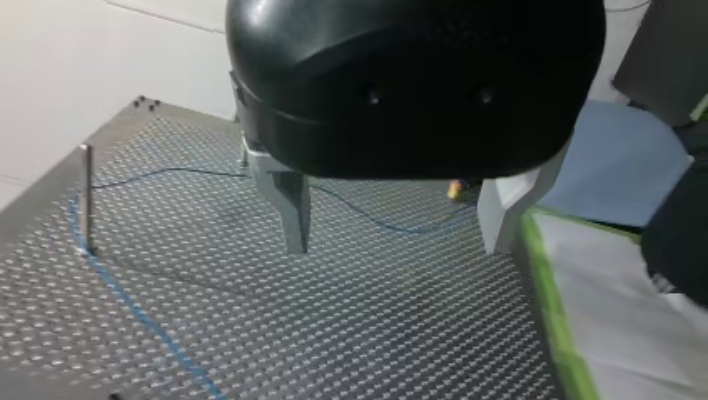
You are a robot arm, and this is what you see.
depth check: the upright post at pixel column 84, row 195 beyond the spot at column 351, row 265? True or false?

False

does the spot at column 59, row 102 sit closer to the lens than the spot at column 603, row 237 does
True or false?

False

How do the spot at column 448, row 262 and the spot at column 196, row 64 compare, which is closer to the camera? Answer in a sentence.

Between the spot at column 448, row 262 and the spot at column 196, row 64, the one closer to the camera is the spot at column 448, row 262.

